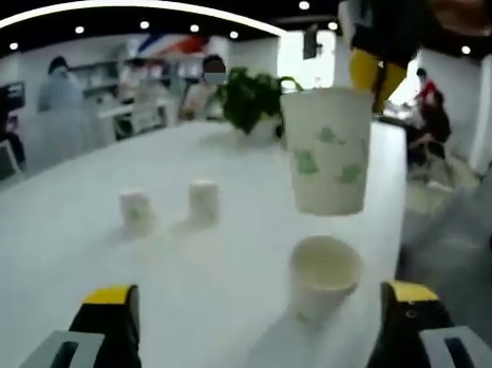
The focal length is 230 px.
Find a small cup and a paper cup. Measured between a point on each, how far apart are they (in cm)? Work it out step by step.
Small cup: at (204, 192), depth ≈ 37.3 cm
Paper cup: at (328, 120), depth ≈ 13.0 cm
Difference in the image plane ≈ 13.9 cm
Depth difference = 37.3 - 13.0 = 24.3 cm
Straight-line distance = sqrt(difference in the image plane^2 + depth difference^2) = sqrt(13.9^2 + 24.3^2) = 28.0 cm
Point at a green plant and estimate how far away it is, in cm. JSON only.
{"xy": [248, 97], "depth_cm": 70.7}
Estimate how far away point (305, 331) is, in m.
0.221
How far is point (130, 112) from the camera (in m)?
2.349
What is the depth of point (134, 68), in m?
4.018
